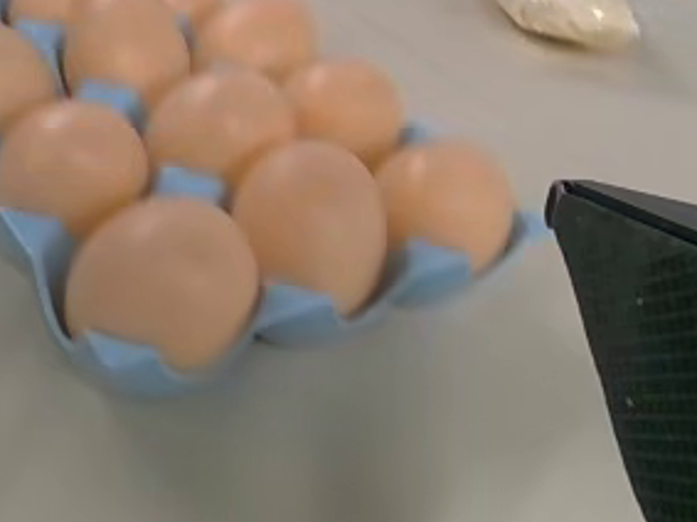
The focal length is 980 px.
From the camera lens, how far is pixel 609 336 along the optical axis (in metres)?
0.100

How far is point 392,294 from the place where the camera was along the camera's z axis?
254 millimetres

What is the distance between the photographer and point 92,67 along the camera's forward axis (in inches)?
11.42

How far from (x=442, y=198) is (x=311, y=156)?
3.9 cm

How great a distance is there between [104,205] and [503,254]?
0.109 m

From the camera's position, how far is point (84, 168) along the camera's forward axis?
239 mm

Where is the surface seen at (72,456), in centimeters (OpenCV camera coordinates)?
(-6.1, 4.4, 21.5)

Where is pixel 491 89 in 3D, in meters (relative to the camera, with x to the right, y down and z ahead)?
(0.062, -0.076, 0.443)

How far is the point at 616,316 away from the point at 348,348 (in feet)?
0.568

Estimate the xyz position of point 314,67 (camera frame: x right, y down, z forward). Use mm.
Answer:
(-11, -60, 299)

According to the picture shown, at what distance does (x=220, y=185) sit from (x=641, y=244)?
17.6 cm

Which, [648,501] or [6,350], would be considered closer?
[648,501]

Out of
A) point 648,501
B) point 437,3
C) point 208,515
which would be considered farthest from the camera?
point 437,3

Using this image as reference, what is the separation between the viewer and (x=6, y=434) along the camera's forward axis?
0.703 feet

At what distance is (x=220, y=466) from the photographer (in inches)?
8.78

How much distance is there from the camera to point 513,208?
0.281 m

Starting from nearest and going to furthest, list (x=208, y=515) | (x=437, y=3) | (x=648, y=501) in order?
1. (x=648, y=501)
2. (x=208, y=515)
3. (x=437, y=3)

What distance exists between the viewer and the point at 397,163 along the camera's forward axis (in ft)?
0.911

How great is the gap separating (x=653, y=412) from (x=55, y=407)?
16.5 cm

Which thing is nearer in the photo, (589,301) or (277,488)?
(589,301)

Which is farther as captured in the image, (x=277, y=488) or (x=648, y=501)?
(x=277, y=488)

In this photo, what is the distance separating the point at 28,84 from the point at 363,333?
11.9 cm

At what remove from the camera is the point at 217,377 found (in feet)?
0.812
